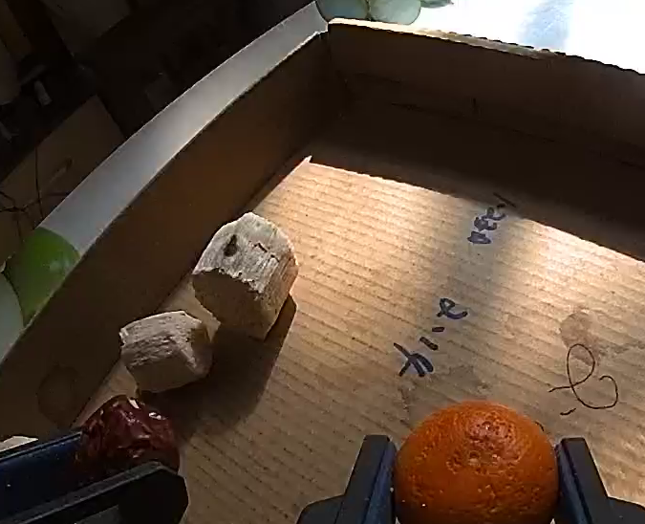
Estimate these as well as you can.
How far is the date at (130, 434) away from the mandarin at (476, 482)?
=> 92 mm.
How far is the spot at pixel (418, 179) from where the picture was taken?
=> 211 mm.
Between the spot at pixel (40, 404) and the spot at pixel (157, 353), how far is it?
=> 60 mm.
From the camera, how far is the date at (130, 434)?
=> 144 mm.
